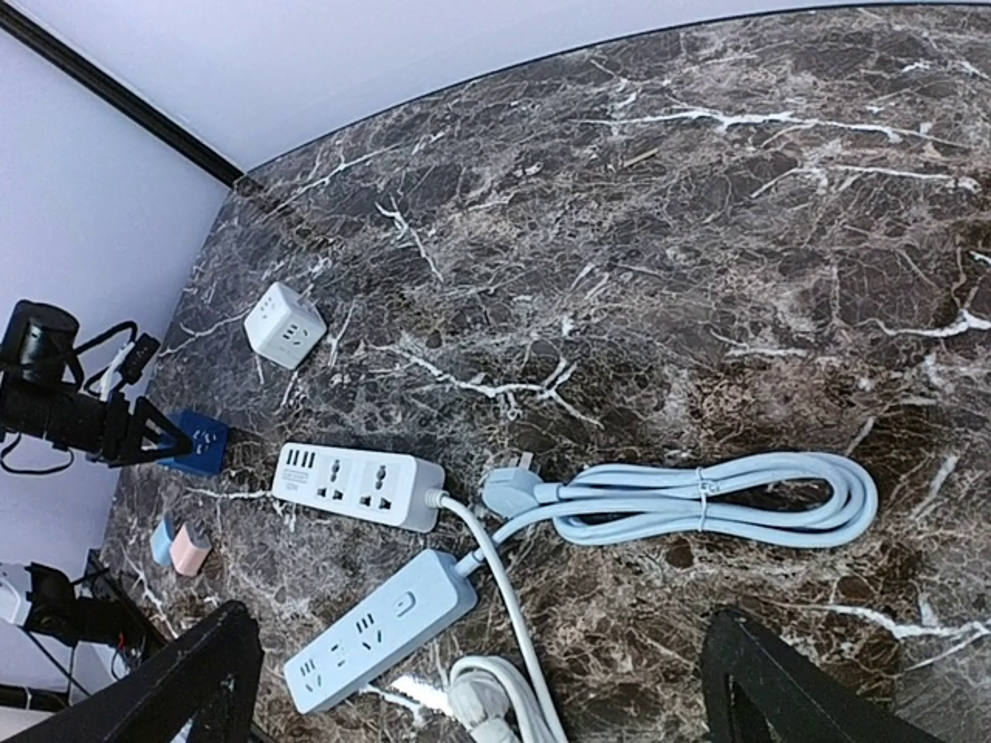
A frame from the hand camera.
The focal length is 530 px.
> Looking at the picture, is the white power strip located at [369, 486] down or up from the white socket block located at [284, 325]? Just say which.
down
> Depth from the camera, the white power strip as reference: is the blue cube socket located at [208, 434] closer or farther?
farther
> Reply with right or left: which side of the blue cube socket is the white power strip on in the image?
right
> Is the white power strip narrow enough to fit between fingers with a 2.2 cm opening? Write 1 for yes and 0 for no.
0
